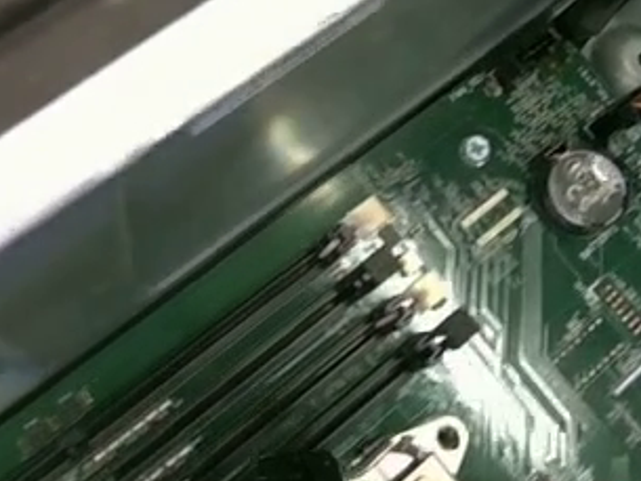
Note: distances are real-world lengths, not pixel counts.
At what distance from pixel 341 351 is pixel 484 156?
2.45 inches

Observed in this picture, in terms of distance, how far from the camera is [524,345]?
20.4 cm

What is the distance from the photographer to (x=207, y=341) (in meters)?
0.19

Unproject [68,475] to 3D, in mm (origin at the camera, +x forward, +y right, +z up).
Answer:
(176, -53, -49)

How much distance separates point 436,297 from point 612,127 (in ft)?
0.22

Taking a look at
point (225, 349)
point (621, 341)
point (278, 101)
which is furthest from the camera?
point (621, 341)

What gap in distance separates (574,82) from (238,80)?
15.3cm

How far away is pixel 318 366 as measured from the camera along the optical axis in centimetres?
19.1

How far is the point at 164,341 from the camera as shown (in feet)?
0.61

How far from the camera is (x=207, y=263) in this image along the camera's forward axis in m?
0.19

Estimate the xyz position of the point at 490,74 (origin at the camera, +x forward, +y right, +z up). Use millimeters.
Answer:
(218, 44, 44)

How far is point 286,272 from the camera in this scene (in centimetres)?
19.4

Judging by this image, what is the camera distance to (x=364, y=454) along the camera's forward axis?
18.9 centimetres

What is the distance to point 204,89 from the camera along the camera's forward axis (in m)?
0.09

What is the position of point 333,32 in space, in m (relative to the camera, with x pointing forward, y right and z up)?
(0.100, 0.002, 0.025)

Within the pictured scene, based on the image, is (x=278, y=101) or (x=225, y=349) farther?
(x=225, y=349)

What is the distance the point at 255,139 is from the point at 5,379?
71 millimetres

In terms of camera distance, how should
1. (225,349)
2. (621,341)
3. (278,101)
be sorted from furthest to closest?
(621,341) → (225,349) → (278,101)

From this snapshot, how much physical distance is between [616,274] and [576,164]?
0.03 meters

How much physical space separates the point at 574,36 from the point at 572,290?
0.224 ft

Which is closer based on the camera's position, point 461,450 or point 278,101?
point 278,101

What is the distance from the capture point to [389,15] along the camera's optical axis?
0.368 feet

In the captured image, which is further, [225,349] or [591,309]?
[591,309]
